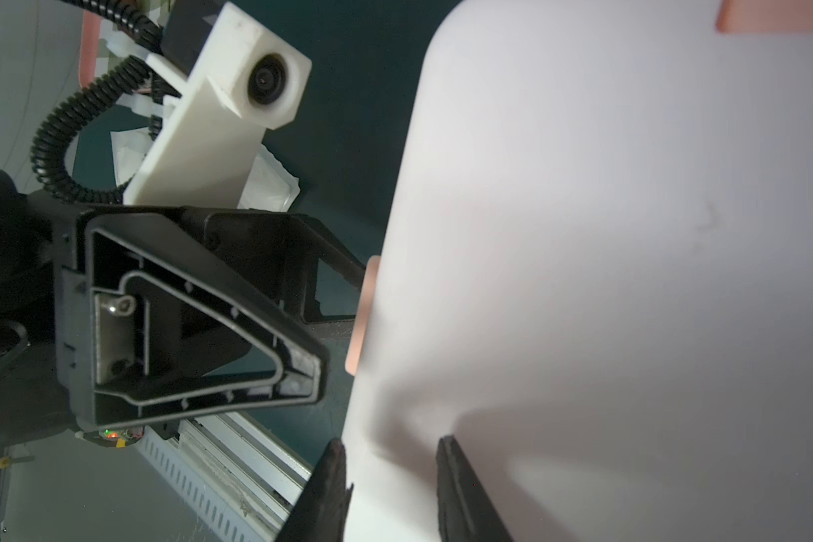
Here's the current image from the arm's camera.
The end effector points straight at the white lid near <621, 287> after shifting 2 inches right and 2 inches up.
Relative to the camera, the white lid near <621, 287> sits at a depth of 3 inches.
